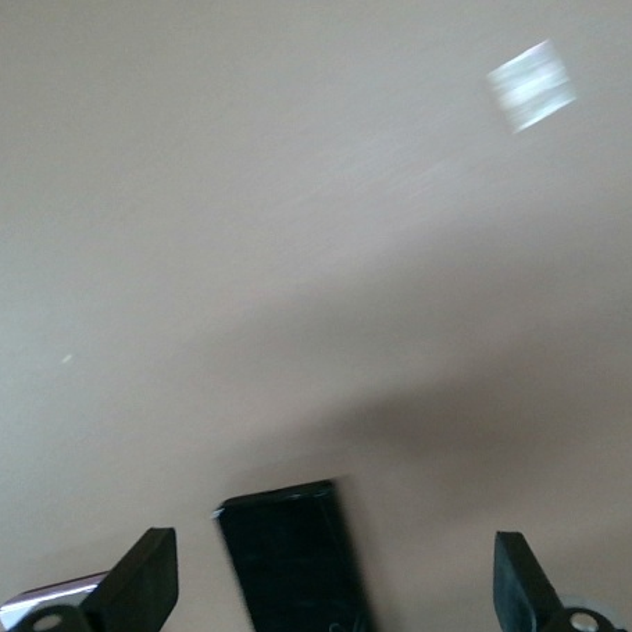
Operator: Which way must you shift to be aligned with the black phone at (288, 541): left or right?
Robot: Left
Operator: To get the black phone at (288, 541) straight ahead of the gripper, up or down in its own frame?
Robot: Down
